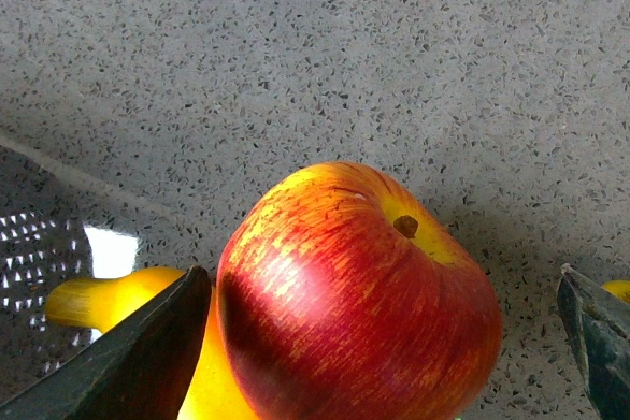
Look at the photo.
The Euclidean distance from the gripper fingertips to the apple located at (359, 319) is 0.023 m.
